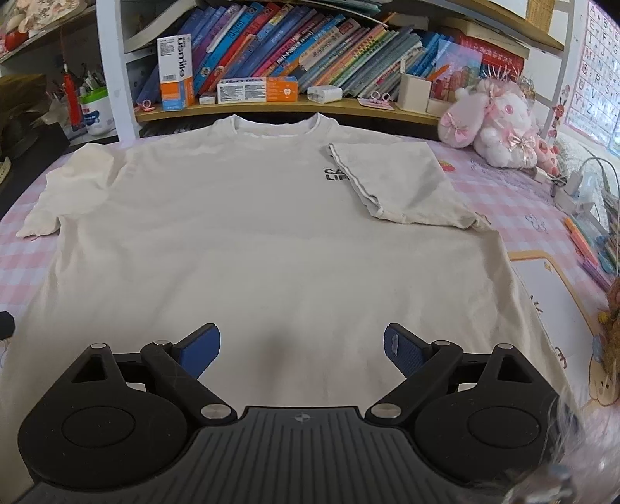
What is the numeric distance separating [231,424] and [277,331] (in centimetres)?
15.0

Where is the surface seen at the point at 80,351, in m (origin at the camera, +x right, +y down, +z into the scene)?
(-0.174, 0.072, 0.171)

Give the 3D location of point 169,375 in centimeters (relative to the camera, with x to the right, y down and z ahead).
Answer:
(-3.6, 3.1, 6.8)

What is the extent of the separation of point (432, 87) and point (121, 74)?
1.907ft

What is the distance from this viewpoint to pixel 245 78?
1.479ft

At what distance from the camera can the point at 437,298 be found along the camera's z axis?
227 millimetres

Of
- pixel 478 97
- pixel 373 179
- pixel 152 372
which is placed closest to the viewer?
pixel 152 372

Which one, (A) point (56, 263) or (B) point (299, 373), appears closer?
(B) point (299, 373)

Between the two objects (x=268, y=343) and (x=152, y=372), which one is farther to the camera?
(x=268, y=343)

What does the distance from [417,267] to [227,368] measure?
0.183 metres

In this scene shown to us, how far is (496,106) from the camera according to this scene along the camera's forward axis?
38.3 centimetres

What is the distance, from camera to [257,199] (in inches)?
12.12

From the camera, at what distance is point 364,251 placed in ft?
0.859

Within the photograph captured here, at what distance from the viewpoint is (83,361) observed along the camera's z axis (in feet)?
0.219

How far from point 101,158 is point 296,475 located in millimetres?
468

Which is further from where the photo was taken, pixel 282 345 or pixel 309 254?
pixel 309 254

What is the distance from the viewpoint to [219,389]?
0.169 metres

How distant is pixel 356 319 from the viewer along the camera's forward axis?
211 millimetres

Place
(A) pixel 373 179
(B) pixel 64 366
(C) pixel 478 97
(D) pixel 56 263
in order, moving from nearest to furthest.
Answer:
(B) pixel 64 366
(D) pixel 56 263
(A) pixel 373 179
(C) pixel 478 97

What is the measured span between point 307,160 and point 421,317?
0.842 ft

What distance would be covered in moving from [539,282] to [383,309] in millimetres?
207

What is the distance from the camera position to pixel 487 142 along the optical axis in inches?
16.41

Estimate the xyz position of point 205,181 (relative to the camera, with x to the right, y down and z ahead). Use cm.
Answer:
(-11.6, -9.6, 33.3)
